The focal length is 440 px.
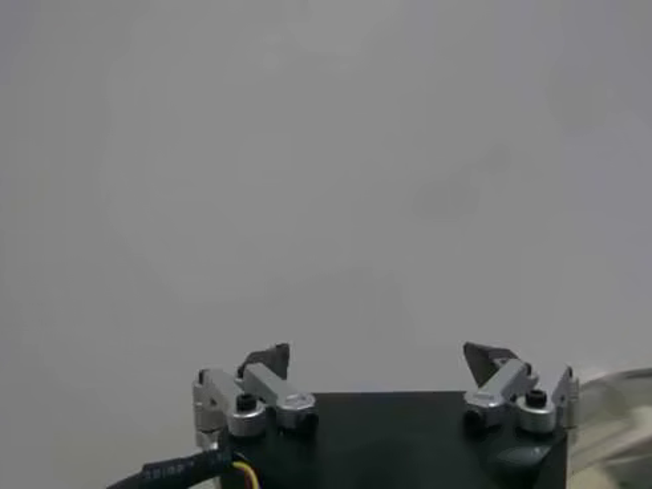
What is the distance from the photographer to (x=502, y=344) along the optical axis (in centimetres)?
58.5

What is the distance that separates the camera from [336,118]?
0.61 meters

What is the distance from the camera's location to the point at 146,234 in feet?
2.01

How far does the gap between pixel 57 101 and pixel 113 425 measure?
0.45m

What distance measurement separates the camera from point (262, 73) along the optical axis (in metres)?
0.61

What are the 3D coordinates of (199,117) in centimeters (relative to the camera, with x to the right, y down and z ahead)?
(-17.2, -17.4, 61.4)

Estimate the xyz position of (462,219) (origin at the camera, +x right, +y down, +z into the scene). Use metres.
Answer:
(0.187, -0.033, 0.588)

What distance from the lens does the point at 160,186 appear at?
615 millimetres

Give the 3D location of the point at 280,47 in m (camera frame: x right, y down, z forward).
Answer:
(-0.061, -0.272, 0.612)

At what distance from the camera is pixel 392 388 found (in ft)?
1.96

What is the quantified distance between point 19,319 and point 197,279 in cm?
25.6

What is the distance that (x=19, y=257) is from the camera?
0.62 meters

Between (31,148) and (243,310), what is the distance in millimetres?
367

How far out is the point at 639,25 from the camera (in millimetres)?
592

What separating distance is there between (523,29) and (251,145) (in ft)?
1.35

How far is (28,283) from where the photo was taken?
62.7 cm

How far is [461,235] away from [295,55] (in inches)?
13.28

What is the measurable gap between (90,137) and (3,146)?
0.12 m
